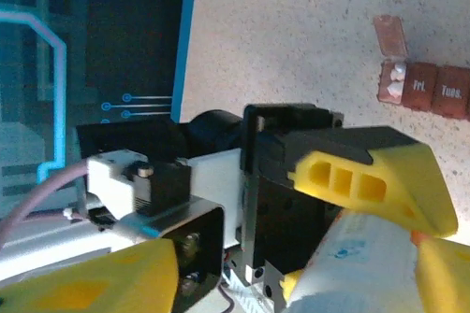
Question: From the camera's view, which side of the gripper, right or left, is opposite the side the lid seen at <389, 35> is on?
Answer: left

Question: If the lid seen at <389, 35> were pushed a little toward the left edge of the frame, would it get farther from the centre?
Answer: no

